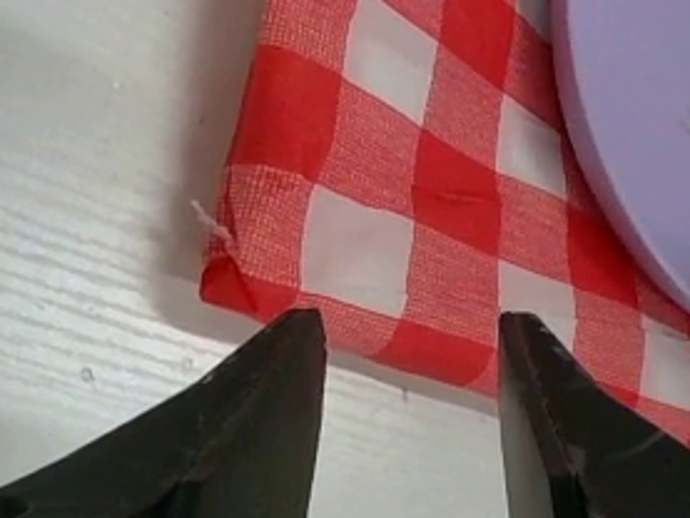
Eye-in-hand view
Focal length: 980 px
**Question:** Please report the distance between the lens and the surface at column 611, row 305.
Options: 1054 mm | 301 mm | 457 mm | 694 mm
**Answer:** 301 mm

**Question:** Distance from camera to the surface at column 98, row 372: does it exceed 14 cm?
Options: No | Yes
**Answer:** Yes

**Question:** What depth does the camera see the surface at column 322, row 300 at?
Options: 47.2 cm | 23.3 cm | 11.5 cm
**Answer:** 23.3 cm

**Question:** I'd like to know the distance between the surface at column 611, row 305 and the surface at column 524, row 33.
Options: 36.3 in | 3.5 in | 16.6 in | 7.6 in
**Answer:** 3.5 in

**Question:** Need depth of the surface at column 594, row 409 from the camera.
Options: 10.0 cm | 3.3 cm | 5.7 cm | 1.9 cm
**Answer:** 10.0 cm

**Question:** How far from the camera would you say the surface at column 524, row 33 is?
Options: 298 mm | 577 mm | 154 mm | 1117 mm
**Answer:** 298 mm

